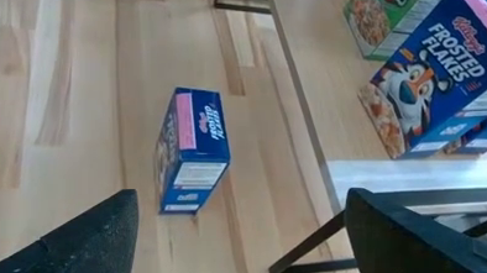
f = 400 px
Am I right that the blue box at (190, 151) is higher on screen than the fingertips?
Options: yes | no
yes
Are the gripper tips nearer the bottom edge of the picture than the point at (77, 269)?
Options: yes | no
no
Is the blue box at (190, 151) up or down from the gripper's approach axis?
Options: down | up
down
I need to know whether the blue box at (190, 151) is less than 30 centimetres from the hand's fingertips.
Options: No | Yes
Yes
